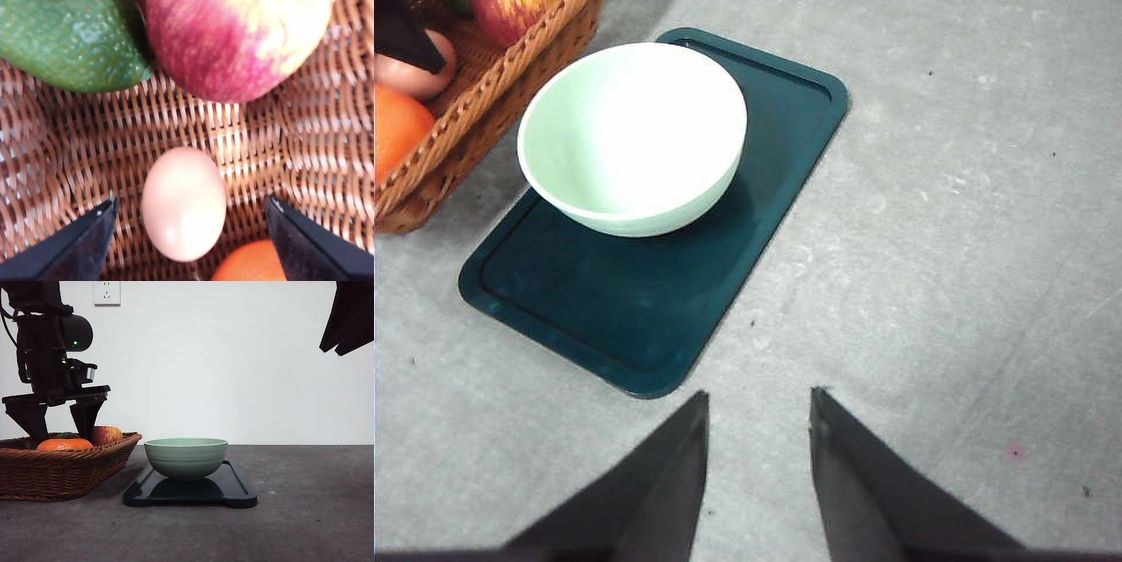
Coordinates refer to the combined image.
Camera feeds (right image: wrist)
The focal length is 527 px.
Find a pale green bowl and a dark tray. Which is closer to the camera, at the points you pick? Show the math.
Pale green bowl: at (632, 133), depth ≈ 35.7 cm
Dark tray: at (655, 311), depth ≈ 32.2 cm
Depths: 32.2 < 35.7
Answer: dark tray
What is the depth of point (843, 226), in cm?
34.6
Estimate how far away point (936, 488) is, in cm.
8.2
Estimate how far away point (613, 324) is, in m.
0.319
